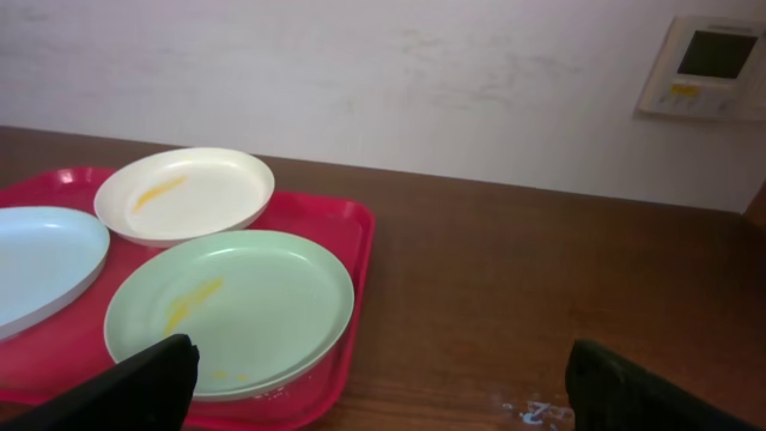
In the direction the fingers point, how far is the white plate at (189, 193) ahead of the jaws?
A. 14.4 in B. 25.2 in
A
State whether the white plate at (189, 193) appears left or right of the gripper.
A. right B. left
B
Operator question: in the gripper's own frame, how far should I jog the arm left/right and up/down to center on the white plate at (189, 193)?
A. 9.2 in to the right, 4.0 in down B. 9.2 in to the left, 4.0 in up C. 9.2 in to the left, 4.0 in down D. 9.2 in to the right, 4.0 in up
C
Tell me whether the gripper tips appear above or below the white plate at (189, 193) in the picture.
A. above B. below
B
